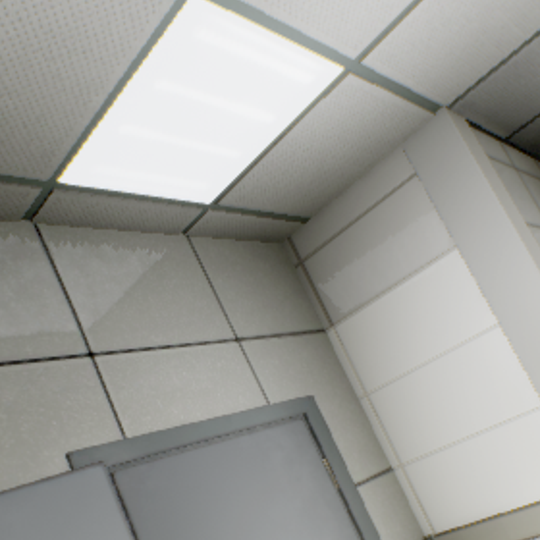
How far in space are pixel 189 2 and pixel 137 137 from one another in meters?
0.63

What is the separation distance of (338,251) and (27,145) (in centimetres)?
223

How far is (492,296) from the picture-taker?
3.54 metres

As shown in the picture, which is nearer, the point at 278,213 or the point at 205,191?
the point at 205,191

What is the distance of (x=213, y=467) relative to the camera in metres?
2.74

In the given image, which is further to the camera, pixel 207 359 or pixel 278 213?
pixel 278 213

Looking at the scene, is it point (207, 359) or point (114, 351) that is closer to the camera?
point (114, 351)

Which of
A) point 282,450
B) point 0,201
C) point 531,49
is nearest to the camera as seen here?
point 0,201

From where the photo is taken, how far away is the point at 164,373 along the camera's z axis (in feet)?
9.52

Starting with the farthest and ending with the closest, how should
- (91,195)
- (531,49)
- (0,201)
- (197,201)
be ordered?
(531,49) > (197,201) > (91,195) > (0,201)

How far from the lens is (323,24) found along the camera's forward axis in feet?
8.75

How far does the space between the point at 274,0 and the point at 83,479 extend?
1800mm

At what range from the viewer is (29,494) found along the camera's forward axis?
178cm

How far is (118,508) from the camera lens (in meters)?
1.92

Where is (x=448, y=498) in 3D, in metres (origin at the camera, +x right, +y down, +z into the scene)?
(1.07, 1.39, 3.62)

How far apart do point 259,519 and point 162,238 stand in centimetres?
162

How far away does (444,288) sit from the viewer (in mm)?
3725

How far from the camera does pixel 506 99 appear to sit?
404cm

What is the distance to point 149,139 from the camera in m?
2.75

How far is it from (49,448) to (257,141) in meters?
1.75

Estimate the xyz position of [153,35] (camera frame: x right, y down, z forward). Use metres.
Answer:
(-0.42, -0.77, 2.31)

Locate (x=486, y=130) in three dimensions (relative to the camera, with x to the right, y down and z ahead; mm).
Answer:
(1341, -820, 4304)

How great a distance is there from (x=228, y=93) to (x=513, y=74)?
1.85 m
